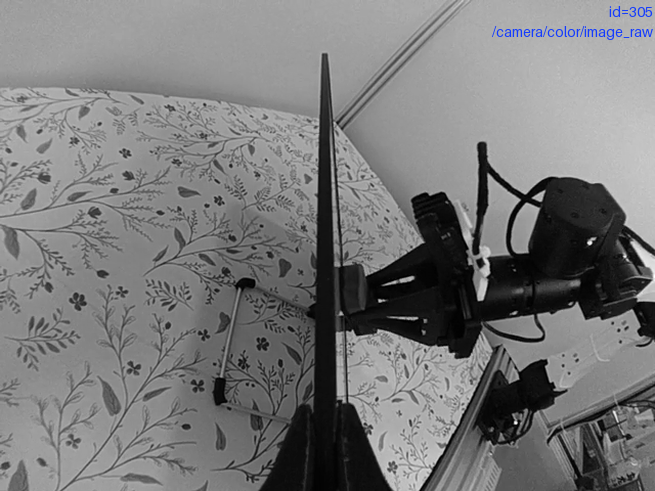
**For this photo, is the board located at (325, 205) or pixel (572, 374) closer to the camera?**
the board located at (325, 205)

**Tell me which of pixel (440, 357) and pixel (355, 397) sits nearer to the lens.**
pixel (355, 397)

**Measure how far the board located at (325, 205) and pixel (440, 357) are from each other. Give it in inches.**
approximately 21 in

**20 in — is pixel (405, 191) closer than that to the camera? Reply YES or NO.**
NO

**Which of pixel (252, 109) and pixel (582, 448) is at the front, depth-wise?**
pixel (252, 109)

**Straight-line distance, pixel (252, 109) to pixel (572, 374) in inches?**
approximately 30 in

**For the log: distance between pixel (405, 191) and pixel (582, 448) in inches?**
approximately 41 in

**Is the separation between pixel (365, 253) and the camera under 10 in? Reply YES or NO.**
NO

